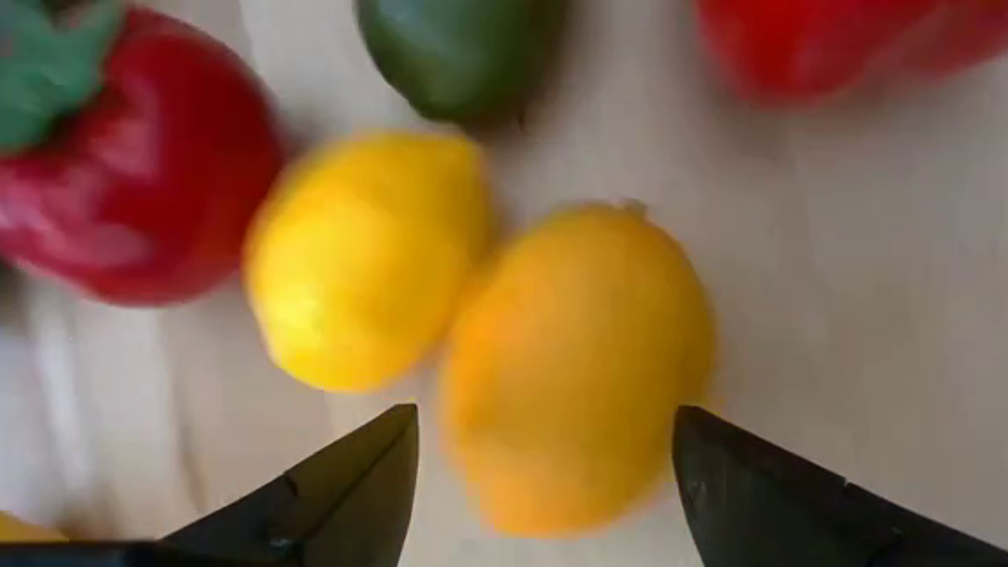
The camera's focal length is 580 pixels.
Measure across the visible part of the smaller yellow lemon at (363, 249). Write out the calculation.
Actual size ≈ 6.2 cm
Endpoints: (300, 377), (422, 133)
Size in the image = √((422 − 300)² + (377 − 133)²) = 273 px
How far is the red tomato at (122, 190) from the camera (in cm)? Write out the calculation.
Actual size ≈ 6.6 cm
Endpoints: (34, 266), (254, 79)
Size in the image = √((254 − 34)² + (266 − 79)²) = 289 px
Distance = focal length × actual size ÷ size in the image = 580 × 6.6 ÷ 289 = 13.2 cm
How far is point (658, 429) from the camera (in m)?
0.111
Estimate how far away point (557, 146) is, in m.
0.163
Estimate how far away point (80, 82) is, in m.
0.117
